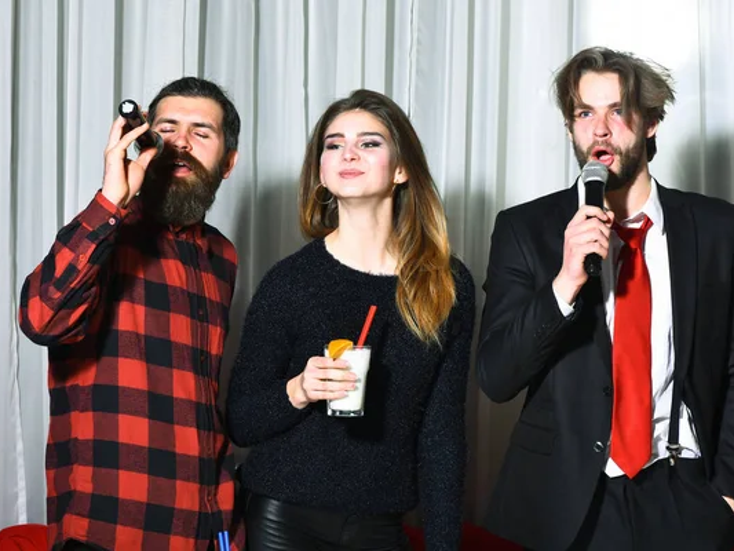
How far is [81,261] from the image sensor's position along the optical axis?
6.30 ft

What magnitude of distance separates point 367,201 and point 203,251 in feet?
1.14

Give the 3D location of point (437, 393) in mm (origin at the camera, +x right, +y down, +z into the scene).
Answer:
(140, 234, 2238)

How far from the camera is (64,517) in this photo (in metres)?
2.01

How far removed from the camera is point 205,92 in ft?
7.73

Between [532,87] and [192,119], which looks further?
[532,87]

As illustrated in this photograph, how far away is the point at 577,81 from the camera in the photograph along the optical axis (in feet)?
7.29

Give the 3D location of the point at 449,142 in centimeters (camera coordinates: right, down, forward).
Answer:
(25, -40, 338)

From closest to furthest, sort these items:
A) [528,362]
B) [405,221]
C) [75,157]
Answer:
1. [528,362]
2. [405,221]
3. [75,157]

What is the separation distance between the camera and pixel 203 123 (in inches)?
91.2

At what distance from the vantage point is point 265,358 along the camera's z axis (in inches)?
86.7

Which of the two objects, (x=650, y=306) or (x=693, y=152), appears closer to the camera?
(x=650, y=306)

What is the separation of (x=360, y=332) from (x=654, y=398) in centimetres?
57

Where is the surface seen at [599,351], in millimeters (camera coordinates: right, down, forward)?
(423, 139, 2041)

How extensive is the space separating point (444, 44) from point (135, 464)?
1846 mm

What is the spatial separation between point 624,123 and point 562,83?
161 millimetres

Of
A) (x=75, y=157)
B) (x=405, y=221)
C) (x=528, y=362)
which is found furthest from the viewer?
(x=75, y=157)

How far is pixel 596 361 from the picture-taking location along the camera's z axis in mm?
2041

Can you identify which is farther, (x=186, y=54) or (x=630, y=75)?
(x=186, y=54)

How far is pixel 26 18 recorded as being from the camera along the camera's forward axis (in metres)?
3.16

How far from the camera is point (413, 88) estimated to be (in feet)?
11.1

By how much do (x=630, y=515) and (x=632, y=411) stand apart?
186 mm

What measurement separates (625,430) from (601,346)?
157 millimetres
